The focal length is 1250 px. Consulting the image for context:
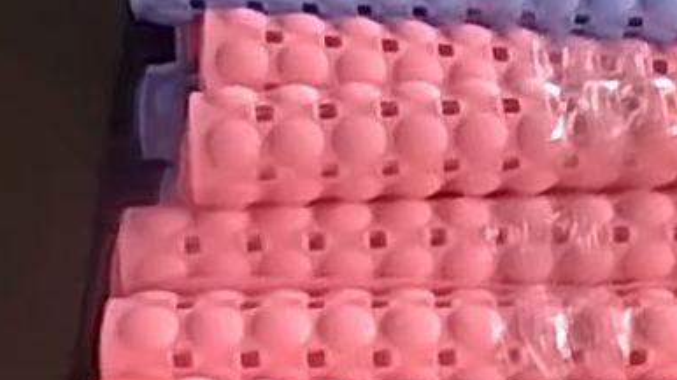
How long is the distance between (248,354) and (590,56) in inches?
9.10

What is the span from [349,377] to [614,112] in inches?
6.77

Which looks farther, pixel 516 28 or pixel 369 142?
pixel 516 28

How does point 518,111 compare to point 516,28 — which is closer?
point 518,111

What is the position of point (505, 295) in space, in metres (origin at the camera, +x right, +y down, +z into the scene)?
(0.074, 0.047, 0.549)

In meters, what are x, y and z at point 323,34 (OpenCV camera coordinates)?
(-0.007, -0.075, 0.607)

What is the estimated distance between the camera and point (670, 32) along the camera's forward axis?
2.054ft

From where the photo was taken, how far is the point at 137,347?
52.7 centimetres

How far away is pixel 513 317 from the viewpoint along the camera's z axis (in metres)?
0.54

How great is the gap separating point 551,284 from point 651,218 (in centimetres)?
5.5

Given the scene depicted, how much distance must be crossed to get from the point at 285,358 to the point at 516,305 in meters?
0.10

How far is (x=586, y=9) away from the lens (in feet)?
2.06

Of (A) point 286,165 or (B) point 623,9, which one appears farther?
(B) point 623,9

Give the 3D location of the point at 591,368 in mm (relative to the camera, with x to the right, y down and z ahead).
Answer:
(109, 77, 528)

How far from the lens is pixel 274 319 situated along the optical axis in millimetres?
534

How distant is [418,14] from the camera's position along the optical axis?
632mm

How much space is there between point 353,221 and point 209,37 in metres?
0.12

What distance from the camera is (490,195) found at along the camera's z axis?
577 mm

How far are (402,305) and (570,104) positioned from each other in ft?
0.39

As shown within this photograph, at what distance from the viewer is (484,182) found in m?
0.57

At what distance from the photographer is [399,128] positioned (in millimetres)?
561
